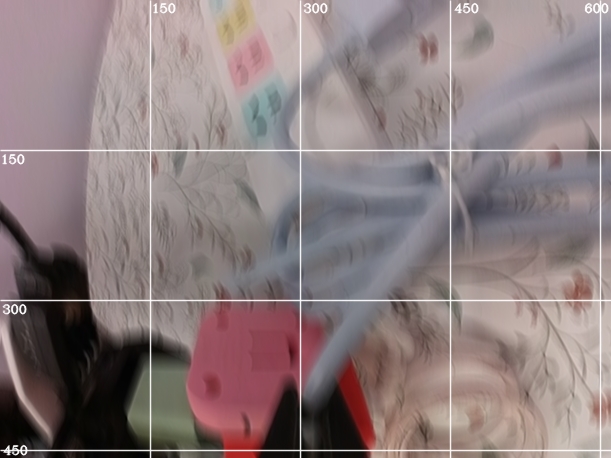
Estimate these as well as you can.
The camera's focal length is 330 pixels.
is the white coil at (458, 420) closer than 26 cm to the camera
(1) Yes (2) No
(1)
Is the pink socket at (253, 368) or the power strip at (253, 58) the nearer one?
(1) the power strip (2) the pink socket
(2)
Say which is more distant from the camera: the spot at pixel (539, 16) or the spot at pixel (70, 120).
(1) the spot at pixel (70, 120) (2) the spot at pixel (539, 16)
(1)
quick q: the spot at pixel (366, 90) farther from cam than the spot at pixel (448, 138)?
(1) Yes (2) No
(1)
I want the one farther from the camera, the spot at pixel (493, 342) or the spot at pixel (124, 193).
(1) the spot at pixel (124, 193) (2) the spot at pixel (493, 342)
(1)
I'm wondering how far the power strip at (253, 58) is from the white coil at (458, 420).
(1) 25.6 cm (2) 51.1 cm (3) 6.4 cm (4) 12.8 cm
(1)
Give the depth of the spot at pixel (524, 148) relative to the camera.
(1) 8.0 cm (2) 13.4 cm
(2)
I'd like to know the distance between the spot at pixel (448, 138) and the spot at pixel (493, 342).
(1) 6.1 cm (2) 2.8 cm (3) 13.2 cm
(3)
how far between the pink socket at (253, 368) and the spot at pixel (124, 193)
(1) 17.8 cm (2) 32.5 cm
(2)
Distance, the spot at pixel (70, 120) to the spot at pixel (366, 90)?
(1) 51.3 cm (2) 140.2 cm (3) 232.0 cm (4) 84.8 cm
(1)
